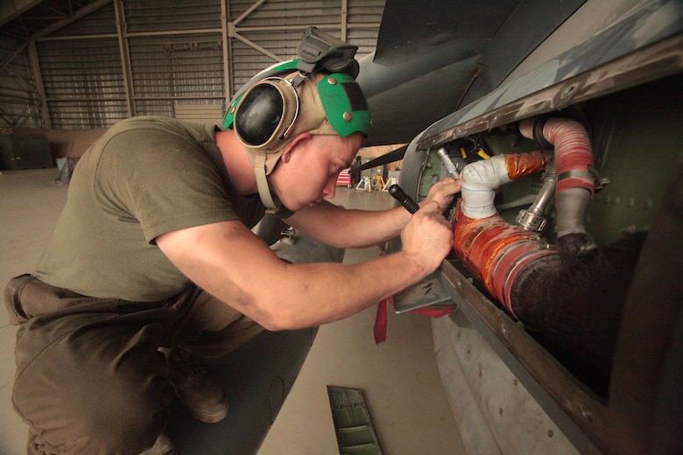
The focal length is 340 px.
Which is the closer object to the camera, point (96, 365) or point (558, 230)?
point (558, 230)

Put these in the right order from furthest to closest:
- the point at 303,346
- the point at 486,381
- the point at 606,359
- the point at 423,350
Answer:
1. the point at 423,350
2. the point at 303,346
3. the point at 486,381
4. the point at 606,359

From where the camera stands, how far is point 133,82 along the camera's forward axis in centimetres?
1007

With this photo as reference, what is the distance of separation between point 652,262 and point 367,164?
188 centimetres

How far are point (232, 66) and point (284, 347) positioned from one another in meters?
10.2

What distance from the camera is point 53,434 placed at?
706mm

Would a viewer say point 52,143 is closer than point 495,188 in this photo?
No

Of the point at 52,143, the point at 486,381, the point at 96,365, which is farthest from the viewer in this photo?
the point at 52,143

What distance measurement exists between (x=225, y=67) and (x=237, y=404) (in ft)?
33.3

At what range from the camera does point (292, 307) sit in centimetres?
71

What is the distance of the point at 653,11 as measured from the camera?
404 millimetres

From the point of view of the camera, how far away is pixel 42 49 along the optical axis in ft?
33.4

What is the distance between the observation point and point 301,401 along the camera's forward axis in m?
1.47

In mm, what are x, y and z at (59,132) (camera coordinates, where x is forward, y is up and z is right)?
(9719, 2741, -8148)

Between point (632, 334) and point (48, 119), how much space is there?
14535mm

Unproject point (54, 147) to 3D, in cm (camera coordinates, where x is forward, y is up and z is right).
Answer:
(959, 228, -816)

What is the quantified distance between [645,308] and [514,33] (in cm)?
137

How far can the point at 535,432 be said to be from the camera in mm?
860

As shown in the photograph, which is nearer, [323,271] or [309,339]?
[323,271]

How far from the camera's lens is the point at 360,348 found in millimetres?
1804

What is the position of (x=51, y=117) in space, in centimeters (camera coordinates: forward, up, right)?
(1072, 350, -924)

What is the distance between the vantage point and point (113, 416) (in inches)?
27.2

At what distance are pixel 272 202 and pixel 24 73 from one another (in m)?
13.8
